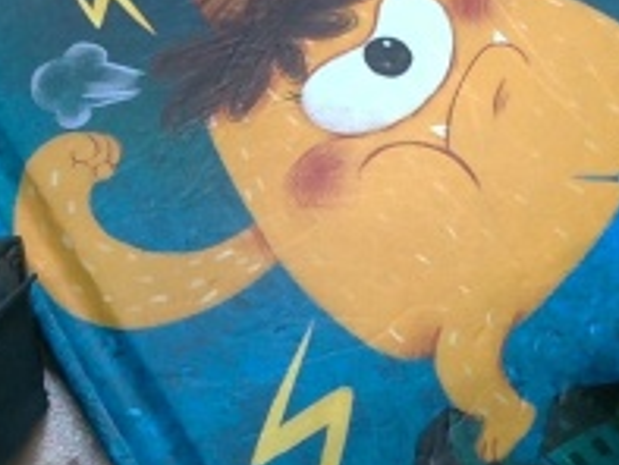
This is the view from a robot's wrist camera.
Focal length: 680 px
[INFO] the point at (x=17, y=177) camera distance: 10 centimetres
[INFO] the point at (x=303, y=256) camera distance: 10 centimetres
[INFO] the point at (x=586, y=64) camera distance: 13 centimetres
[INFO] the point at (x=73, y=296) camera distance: 9 centimetres
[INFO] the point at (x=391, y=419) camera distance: 9 centimetres
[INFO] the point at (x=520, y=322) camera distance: 10 centimetres
